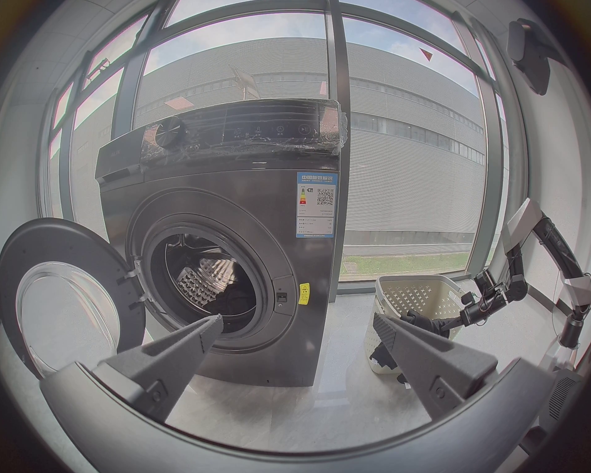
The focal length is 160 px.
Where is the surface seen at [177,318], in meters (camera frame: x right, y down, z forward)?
(-0.333, 0.234, 0.362)

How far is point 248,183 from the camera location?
251mm

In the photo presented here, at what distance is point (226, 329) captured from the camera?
0.39 m

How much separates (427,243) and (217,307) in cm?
137.7

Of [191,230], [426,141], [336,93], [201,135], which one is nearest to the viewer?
[201,135]

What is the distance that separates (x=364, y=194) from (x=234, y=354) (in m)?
0.98

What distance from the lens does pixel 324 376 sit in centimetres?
51.9

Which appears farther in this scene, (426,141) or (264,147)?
(426,141)

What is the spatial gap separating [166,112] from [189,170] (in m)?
1.09

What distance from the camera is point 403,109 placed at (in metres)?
0.71

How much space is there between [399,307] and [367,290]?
39.4cm

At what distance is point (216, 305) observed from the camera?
1.566 ft

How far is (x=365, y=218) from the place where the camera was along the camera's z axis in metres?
0.94

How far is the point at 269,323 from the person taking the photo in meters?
0.35

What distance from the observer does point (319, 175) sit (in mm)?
249

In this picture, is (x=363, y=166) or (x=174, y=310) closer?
(x=174, y=310)

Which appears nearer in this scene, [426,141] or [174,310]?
[174,310]

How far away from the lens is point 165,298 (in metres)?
0.35

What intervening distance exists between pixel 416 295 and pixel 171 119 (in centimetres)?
101.3

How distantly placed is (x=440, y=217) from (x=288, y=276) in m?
1.29

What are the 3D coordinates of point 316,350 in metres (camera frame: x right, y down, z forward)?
(0.059, 0.315, 0.385)

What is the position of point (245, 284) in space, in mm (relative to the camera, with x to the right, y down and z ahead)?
(-164, 160, 508)

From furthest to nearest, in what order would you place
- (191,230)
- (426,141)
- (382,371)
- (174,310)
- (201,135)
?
(426,141) → (382,371) → (174,310) → (191,230) → (201,135)
